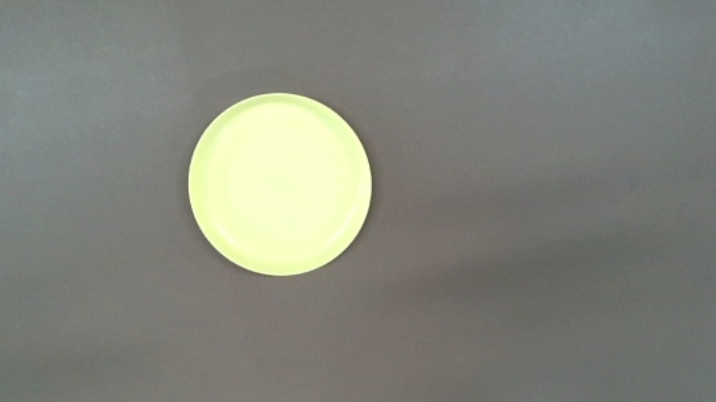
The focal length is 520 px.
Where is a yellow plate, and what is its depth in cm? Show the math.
Position in the image: (278, 171)
Edge pixels: (215, 119), (344, 248)
Apparent span = sqrt((344 - 215)**2 + (248 - 119)**2) = 182 px
True span ~ 18.5 cm
Depth = focal length * true span / apparent span = 520 * 18.5 / 182 = 52.9 cm
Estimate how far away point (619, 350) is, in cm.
60.7
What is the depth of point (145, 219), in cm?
53.6
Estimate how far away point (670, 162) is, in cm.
55.2
